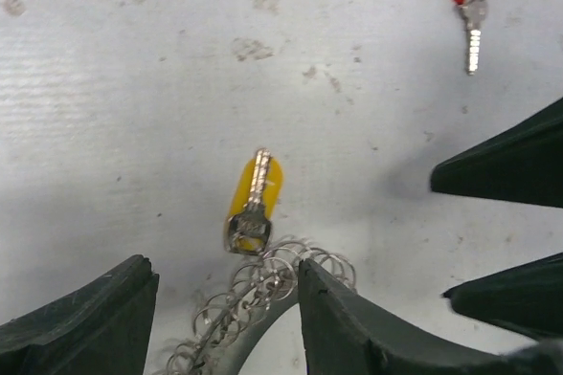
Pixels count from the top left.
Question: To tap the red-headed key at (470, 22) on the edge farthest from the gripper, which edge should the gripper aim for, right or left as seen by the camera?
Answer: Right.

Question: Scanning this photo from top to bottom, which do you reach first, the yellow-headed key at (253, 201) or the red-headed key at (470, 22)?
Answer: The red-headed key.

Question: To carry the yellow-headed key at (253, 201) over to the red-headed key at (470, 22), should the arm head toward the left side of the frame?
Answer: No.

